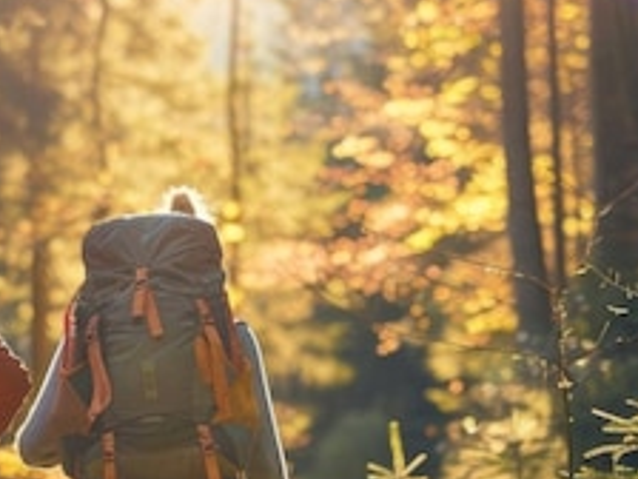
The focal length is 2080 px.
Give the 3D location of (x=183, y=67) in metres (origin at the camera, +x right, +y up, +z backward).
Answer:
(-1.64, 2.09, -25.20)

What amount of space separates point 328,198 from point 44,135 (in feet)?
24.9

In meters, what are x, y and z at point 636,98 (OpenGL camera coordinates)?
(2.30, 1.02, -15.19)

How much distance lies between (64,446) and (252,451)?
0.59 m

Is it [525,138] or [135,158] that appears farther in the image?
[135,158]

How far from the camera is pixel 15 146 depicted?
22.8 meters

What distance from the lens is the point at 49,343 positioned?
23.9m

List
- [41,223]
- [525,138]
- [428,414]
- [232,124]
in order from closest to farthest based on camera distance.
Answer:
[525,138] < [41,223] < [232,124] < [428,414]

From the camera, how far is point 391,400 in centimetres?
4183

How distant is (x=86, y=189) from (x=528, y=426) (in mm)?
10630

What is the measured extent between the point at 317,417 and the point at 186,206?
36.9 metres

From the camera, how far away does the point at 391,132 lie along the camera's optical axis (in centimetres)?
2975

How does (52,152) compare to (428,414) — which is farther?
(428,414)

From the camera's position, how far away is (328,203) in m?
29.1

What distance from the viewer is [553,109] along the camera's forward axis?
51.6 feet

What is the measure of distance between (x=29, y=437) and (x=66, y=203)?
16822 millimetres

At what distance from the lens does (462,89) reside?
2559 cm

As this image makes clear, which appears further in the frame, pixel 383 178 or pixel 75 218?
pixel 383 178

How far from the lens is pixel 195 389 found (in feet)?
20.9

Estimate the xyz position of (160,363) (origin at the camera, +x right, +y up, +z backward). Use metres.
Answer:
(-0.49, -0.38, -6.37)

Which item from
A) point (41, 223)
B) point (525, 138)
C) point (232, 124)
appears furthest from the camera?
point (232, 124)

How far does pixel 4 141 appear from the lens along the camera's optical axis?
22783mm

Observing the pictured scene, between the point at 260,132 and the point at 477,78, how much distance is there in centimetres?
475
